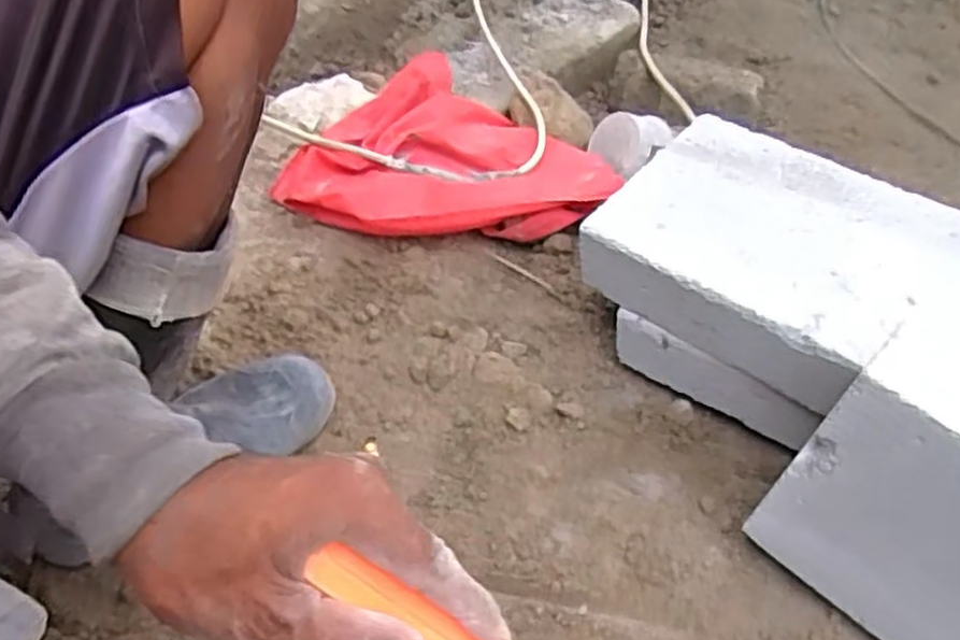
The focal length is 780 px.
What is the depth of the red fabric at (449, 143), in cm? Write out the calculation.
Edge pixels: (273, 183), (623, 183)
Actual size ≈ 39.3 cm
Size in pixels = 623 − 273 = 350 px
Distance from the camera = focal length × actual size ÷ size in pixels = 780 × 39.3 ÷ 350 = 87.6 cm
